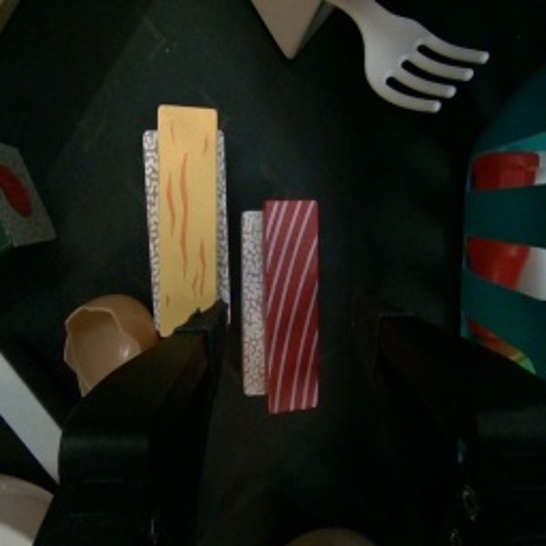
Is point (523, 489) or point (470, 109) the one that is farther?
point (470, 109)

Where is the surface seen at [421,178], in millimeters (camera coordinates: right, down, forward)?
(84, -40, 192)

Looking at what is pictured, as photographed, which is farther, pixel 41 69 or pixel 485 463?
pixel 41 69

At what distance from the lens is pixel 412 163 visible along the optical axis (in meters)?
0.190

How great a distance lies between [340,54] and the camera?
0.180 meters

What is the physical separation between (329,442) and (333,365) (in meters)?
0.035

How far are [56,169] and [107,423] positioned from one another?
13.4cm

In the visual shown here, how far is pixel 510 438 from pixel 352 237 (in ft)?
0.410

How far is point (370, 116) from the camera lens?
0.185 meters

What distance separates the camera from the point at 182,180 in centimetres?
13.9

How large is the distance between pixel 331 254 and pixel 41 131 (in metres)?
0.155

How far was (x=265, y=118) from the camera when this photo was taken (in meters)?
0.177

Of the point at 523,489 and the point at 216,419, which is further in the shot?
the point at 216,419

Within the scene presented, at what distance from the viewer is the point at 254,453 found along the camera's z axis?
0.190 meters

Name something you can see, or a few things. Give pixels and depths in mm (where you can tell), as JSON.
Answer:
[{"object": "red striped strip", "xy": [291, 299], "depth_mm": 156}, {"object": "yellow strip", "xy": [188, 214], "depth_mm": 141}, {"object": "white fork", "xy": [382, 50]}]

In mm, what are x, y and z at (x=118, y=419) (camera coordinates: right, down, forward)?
(-34, 24, 72)

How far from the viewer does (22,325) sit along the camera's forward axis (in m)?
0.167

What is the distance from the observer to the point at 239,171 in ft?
0.581
